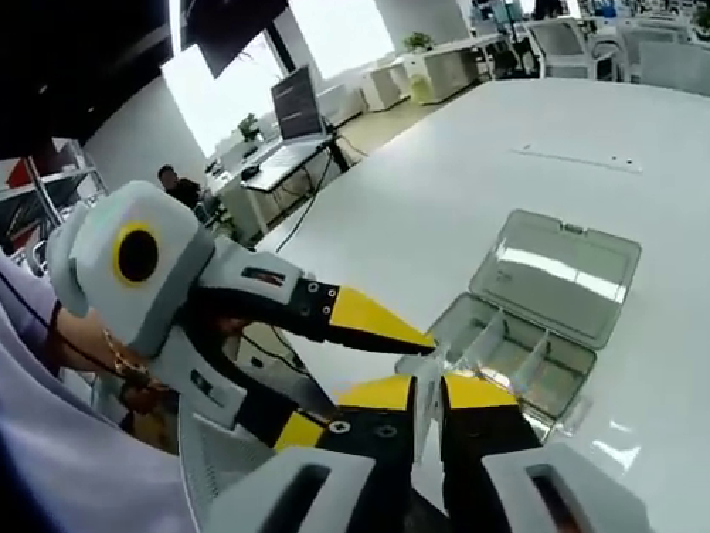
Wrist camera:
Prompt: Quick one: depth of the surface at x=499, y=34? Round it.
Response: 281 cm

Prompt: How far does the camera sit from the surface at x=336, y=156? Round it.
Response: 108 cm

Prompt: Depth of the surface at x=394, y=90 from the viewer? Round it.
Response: 426 cm

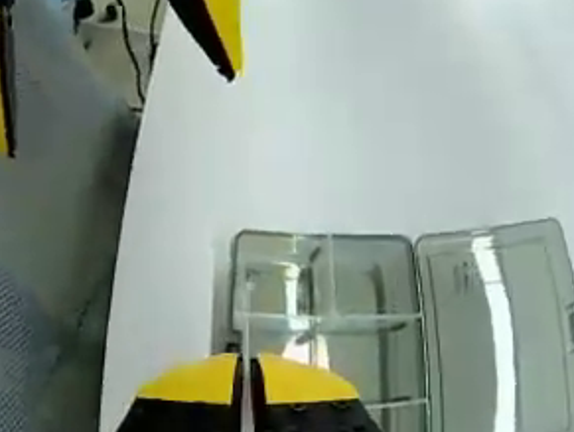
Prompt: Quick one: depth of the white table seen at x=458, y=85? Round it.
Response: 41 cm

Prompt: How far does the camera sit from the surface at x=381, y=393? Round it.
Response: 23 cm

Prompt: Depth of the surface at x=229, y=198 from the viewer? Round it.
Response: 31 cm

